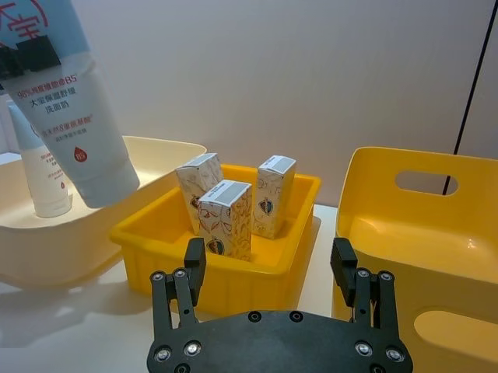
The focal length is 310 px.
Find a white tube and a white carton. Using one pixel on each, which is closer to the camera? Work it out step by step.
White tube: pixel (45, 178), depth ~ 44.0 cm
White carton: pixel (275, 172), depth ~ 37.7 cm
Depths: 37.7 < 44.0
Closer to the camera: white carton
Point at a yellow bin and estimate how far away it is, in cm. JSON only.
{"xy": [436, 240], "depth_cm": 43.0}
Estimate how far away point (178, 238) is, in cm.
41.0
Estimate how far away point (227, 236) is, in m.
0.30
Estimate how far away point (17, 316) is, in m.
0.29
